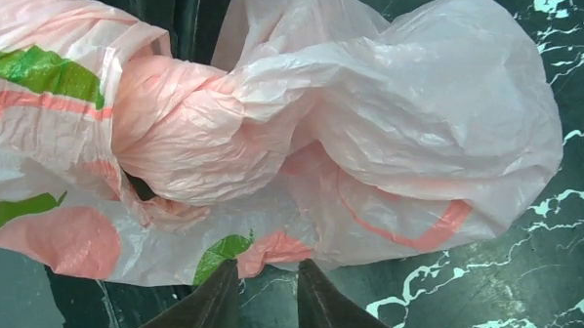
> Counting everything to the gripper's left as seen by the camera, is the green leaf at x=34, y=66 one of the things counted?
Yes
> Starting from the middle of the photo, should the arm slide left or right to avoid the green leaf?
Right
